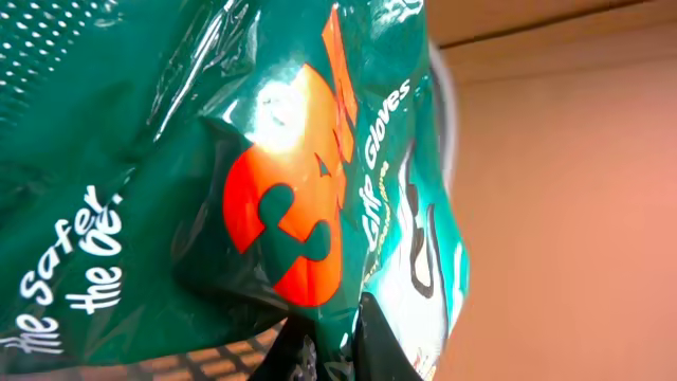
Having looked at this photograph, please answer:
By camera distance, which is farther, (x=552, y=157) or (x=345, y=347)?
(x=552, y=157)

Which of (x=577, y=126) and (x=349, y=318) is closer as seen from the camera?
(x=349, y=318)

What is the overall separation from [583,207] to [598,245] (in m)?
0.053

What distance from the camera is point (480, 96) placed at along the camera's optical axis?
1.977 ft

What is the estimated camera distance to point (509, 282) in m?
0.524

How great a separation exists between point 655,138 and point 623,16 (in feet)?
0.534

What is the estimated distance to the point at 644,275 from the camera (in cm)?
42.4

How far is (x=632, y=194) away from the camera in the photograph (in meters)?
0.447

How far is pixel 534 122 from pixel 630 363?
34.7cm

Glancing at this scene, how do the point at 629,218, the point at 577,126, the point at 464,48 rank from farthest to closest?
the point at 464,48
the point at 577,126
the point at 629,218

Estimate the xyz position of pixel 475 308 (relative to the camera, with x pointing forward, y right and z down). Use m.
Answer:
(0.550, 0.217, 0.188)

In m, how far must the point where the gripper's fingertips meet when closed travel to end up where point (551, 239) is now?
0.508

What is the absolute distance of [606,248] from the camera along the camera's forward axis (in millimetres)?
454

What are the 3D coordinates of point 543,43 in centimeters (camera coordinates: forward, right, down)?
(50.8, 30.3, -22.1)

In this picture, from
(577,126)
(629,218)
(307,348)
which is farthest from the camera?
(577,126)

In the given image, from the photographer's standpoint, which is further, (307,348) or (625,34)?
(625,34)

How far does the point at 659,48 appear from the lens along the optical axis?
1.474 feet

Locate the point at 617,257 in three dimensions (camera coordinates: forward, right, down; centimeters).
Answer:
(44.5, 36.3, 8.6)

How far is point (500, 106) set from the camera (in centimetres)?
57.7

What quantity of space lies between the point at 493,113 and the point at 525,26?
0.143 metres

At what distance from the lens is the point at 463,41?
1.750 feet

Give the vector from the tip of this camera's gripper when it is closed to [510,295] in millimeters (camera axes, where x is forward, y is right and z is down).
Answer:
(424, 260, 125)

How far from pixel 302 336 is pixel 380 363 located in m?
0.017

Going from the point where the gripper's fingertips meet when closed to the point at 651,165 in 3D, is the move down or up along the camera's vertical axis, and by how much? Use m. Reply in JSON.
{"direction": "up", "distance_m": 0.067}

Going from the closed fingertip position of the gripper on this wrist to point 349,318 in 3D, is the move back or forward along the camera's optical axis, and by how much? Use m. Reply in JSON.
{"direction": "back", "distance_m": 0.024}

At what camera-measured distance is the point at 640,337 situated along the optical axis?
1.369ft

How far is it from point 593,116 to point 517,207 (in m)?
0.165
